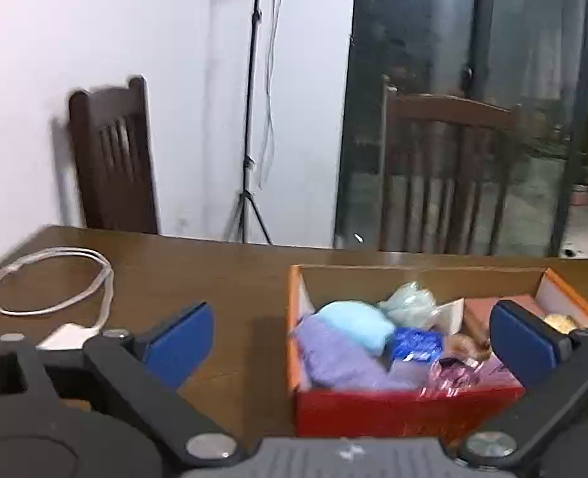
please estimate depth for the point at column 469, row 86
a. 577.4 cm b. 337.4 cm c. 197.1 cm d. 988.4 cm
c
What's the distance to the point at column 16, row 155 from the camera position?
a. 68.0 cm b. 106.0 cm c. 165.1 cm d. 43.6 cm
a
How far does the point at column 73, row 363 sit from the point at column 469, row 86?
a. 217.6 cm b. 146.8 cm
a
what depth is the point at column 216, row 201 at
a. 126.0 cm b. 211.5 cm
b
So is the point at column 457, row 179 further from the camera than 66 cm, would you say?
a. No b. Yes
b
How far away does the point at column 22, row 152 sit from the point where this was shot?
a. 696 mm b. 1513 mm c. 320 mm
a
